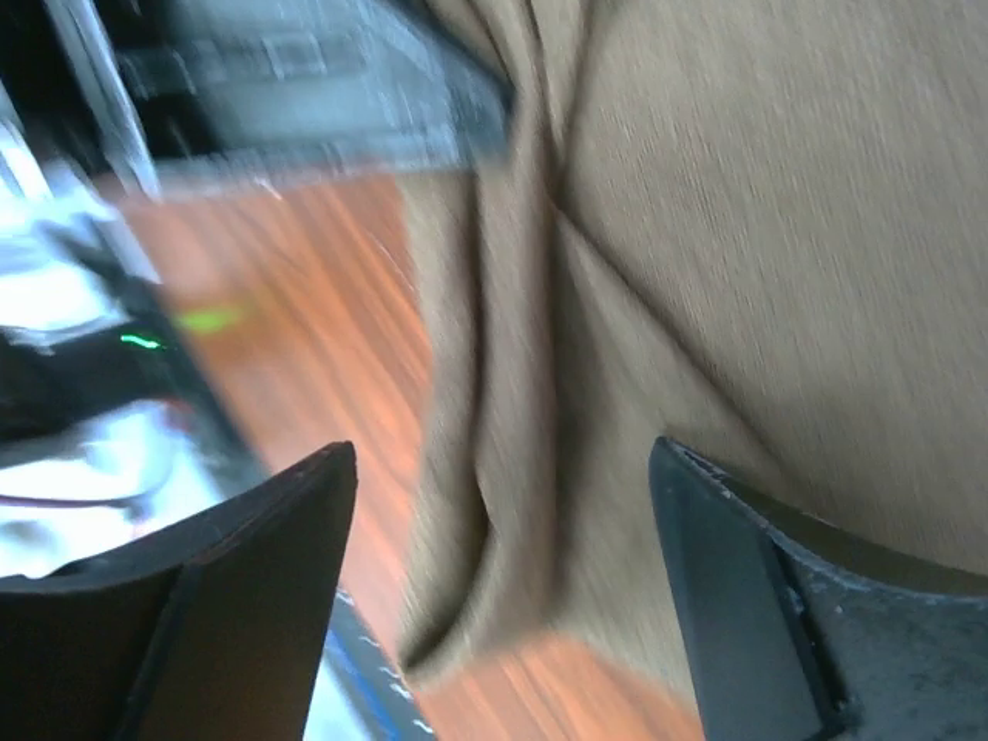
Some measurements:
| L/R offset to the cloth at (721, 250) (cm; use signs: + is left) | -4 |
